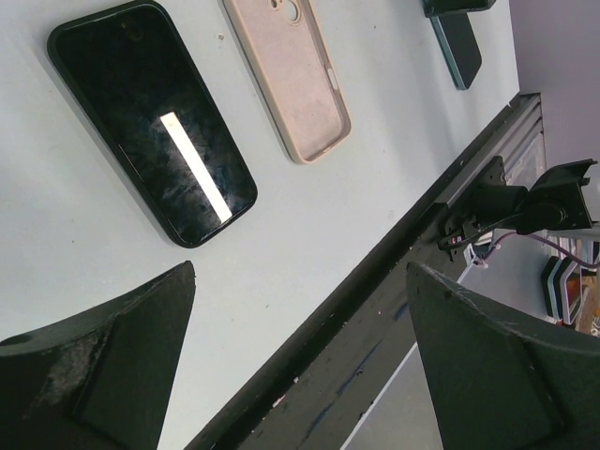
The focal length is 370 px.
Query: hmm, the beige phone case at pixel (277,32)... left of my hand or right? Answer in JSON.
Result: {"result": "left"}
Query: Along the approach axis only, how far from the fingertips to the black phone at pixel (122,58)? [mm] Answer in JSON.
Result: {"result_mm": 134}
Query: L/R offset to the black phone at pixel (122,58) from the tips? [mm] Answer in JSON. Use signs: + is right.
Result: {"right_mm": -105}
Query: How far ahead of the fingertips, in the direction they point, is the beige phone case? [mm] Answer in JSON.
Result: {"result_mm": 228}
